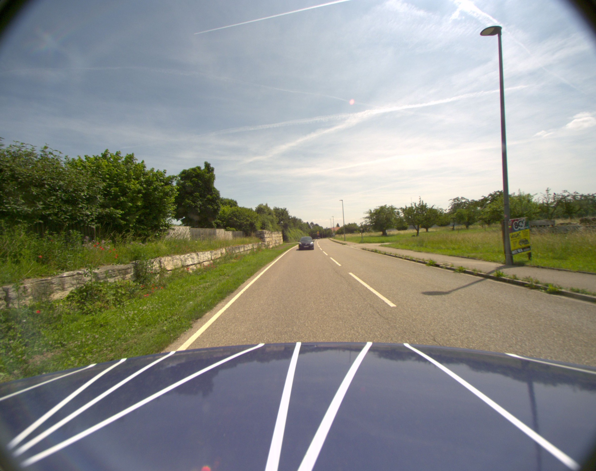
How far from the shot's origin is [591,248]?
720 cm

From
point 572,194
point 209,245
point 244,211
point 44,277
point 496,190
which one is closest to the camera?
point 44,277

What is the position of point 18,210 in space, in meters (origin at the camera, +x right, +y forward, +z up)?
(-6.78, 5.05, 0.67)

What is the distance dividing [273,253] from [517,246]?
1613 centimetres

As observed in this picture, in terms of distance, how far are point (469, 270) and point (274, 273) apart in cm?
759

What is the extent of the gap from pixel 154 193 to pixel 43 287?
576cm

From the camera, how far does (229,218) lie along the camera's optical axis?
2639 centimetres

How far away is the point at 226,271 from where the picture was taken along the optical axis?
10.2 m

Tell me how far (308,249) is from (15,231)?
70.2 ft

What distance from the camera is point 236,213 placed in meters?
25.7

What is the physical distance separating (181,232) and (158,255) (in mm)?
4066

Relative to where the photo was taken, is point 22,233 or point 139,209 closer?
point 22,233

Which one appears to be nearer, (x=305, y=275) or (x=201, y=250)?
(x=305, y=275)

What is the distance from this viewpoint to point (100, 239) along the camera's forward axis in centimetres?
761

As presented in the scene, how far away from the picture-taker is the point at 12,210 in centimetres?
517

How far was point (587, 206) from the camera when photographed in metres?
33.9

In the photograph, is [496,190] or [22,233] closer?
[22,233]

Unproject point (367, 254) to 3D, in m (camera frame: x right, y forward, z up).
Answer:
(4.99, 15.26, -1.25)

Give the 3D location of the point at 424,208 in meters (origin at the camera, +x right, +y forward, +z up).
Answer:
(20.25, 33.86, 4.81)

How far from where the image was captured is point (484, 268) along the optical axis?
7.59 m

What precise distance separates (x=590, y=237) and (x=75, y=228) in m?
19.6

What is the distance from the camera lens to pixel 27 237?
222 inches

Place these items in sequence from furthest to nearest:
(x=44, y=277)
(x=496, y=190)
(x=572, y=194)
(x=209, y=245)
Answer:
(x=496, y=190), (x=572, y=194), (x=209, y=245), (x=44, y=277)
